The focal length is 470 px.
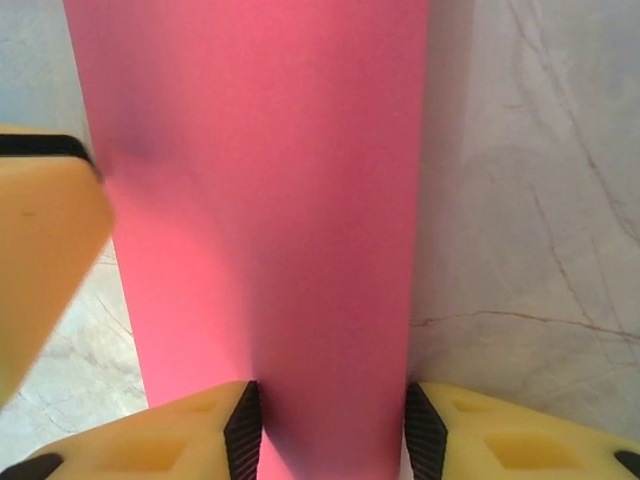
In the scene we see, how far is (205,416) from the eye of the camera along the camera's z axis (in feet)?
0.246

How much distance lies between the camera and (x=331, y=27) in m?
0.067

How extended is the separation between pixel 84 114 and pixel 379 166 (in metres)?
0.082

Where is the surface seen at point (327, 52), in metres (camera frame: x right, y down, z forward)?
(0.001, -0.028, 0.068)

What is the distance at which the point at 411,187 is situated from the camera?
73 millimetres

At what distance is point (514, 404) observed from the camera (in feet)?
0.248

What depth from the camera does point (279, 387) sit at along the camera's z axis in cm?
9.9

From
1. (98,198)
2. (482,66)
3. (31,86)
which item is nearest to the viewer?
(482,66)

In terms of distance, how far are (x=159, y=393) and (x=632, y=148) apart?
0.132m

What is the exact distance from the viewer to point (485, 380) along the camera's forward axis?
83mm

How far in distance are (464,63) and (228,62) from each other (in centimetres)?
3.9

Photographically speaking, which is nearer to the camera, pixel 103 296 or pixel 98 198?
pixel 98 198

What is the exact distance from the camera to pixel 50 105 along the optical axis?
0.393ft

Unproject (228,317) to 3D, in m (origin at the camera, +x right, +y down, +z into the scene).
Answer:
(-0.020, 0.017, 0.102)

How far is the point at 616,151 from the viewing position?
0.196ft

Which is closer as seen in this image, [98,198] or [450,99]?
[450,99]

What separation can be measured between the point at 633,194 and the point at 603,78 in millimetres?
16

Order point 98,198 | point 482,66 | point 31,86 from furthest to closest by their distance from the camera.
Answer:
point 31,86 > point 98,198 > point 482,66

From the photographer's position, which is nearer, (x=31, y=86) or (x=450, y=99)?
(x=450, y=99)

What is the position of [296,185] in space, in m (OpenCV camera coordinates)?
(-0.004, -0.009, 0.079)

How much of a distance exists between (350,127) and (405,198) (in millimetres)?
14

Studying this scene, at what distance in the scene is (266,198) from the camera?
0.084m

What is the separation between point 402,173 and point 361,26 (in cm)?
2.2
